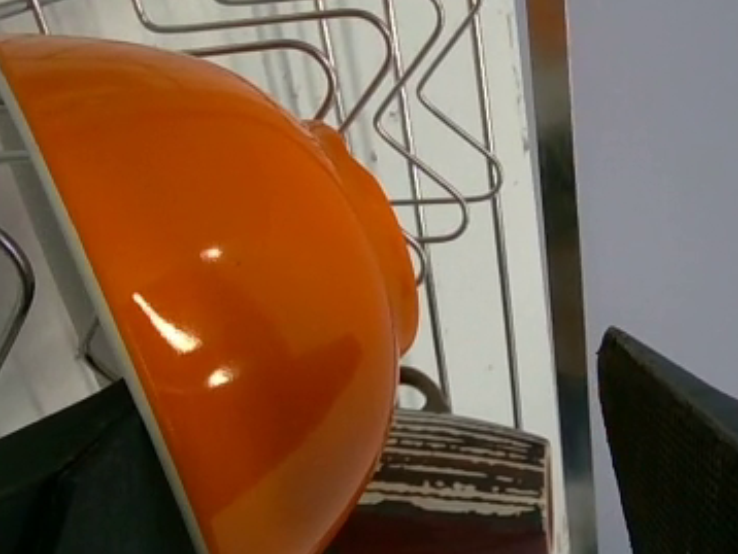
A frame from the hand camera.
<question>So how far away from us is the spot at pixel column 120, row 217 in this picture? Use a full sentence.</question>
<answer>The camera depth at the spot at pixel column 120, row 217 is 121 mm.</answer>
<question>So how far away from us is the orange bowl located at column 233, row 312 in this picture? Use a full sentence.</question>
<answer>The camera depth at the orange bowl located at column 233, row 312 is 128 mm.</answer>
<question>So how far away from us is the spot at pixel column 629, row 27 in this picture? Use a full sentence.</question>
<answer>The camera depth at the spot at pixel column 629, row 27 is 531 mm.</answer>
